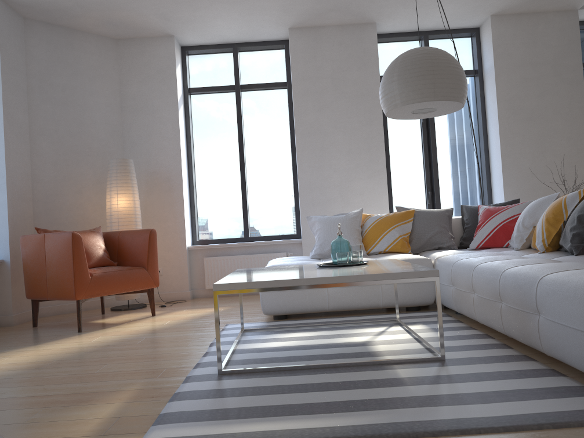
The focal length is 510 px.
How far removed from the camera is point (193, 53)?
6278 millimetres

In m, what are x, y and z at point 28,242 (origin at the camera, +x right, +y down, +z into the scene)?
(-2.23, 0.20, 4.35)

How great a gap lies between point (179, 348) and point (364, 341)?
1134 millimetres

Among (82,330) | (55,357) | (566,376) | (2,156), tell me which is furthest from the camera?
(2,156)

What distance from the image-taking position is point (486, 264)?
298 cm

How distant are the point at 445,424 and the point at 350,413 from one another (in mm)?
329

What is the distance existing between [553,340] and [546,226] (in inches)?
56.9

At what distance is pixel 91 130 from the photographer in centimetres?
558

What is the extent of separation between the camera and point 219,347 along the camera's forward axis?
8.08ft

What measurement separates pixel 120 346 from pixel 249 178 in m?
3.25

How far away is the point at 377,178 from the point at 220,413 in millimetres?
4242

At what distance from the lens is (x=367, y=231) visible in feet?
15.2

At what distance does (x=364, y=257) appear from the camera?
175 inches

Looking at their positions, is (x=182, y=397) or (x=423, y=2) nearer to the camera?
(x=182, y=397)

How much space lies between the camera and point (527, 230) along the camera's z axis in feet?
12.2

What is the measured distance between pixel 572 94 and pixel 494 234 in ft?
8.59

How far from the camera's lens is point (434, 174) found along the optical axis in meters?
6.13

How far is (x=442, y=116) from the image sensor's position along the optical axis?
6.28 metres

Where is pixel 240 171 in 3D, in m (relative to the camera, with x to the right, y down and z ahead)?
(-0.61, -0.57, 6.14)

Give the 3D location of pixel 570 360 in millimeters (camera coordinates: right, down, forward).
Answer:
(1104, 561, 2036)

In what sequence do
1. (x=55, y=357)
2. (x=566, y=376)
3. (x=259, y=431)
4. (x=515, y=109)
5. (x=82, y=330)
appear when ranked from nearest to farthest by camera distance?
(x=259, y=431) → (x=566, y=376) → (x=55, y=357) → (x=82, y=330) → (x=515, y=109)

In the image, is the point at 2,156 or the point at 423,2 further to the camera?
the point at 423,2
